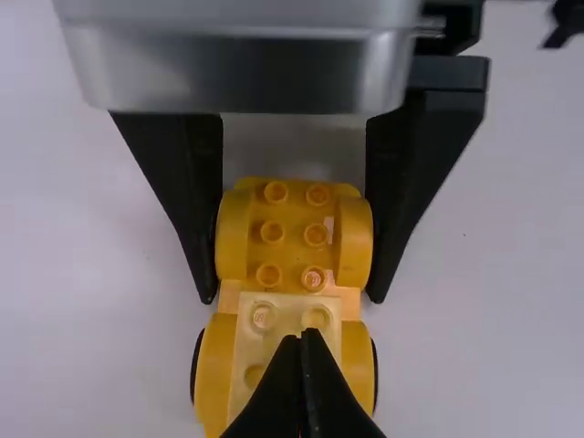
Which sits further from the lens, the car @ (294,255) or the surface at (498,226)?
surface at (498,226)

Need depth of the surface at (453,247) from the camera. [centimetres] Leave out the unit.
16.0

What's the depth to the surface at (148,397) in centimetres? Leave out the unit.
13.6

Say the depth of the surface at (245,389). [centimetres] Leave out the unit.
10.4

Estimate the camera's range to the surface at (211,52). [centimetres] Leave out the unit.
4.5

